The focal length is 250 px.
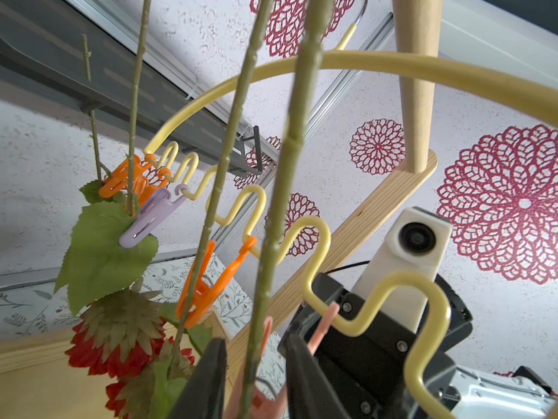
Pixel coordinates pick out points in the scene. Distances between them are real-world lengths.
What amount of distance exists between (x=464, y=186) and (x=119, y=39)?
0.848m

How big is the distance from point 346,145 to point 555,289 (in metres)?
0.627

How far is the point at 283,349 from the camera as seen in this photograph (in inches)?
4.89

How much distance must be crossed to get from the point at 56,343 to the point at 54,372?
0.044 meters

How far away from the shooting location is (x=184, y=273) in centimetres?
69.9

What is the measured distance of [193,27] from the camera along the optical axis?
36.3cm

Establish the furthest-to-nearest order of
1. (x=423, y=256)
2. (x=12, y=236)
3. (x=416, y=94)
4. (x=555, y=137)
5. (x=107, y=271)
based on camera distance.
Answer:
(x=555, y=137)
(x=12, y=236)
(x=416, y=94)
(x=107, y=271)
(x=423, y=256)

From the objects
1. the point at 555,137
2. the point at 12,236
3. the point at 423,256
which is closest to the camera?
the point at 423,256

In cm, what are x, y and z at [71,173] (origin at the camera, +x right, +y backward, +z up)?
(-33.2, -37.4, 5.4)

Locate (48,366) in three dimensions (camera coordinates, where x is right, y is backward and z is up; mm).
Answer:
(-324, -328, -207)

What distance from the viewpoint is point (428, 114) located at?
0.280 metres

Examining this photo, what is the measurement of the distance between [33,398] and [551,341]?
3.457 ft

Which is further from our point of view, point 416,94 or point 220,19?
point 220,19

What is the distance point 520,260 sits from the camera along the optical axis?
2.269 ft

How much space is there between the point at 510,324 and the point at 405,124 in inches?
27.74

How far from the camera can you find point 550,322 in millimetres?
669

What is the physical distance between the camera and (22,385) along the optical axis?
11.67 inches

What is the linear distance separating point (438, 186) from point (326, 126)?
15.10 inches

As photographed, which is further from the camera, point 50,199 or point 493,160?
point 493,160

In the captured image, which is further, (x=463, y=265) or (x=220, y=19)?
(x=463, y=265)

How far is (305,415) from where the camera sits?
0.062 metres

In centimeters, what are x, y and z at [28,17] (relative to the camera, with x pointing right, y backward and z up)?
(-20.7, -19.0, 14.9)

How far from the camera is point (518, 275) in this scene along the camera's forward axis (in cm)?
69.1
